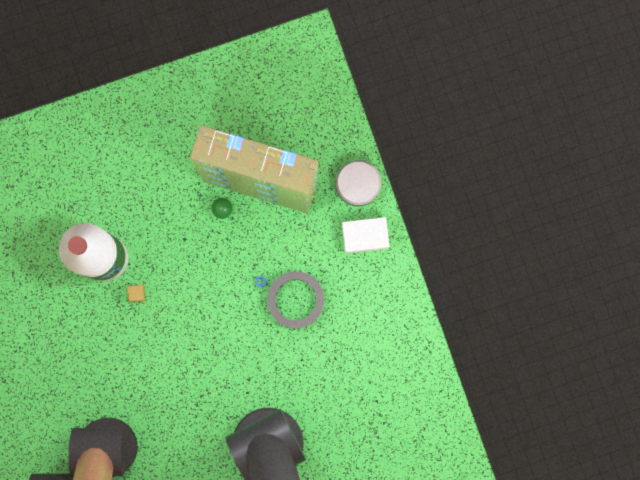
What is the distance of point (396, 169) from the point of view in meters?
3.435

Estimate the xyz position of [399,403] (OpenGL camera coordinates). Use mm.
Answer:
(148, -305, -2519)

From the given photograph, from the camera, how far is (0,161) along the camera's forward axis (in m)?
2.549

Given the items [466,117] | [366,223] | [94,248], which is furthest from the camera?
[466,117]

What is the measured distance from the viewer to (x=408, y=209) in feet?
11.243

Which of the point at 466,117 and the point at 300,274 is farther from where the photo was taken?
the point at 466,117

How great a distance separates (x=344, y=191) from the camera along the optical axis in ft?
8.252

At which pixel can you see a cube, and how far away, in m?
[136, 293], 2.502 m

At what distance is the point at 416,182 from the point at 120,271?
113.6 centimetres

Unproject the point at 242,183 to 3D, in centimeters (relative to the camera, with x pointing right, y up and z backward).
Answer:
(-13.6, 9.9, -236.5)

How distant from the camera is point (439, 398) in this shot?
252.1cm

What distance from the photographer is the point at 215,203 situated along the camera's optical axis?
8.239 feet

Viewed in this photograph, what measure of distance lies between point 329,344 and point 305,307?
0.083m

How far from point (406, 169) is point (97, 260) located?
4.316ft

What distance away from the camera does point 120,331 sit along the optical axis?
252.5cm

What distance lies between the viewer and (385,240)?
2490 millimetres

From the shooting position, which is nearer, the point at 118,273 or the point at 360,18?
the point at 118,273

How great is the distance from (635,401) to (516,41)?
37.89 inches
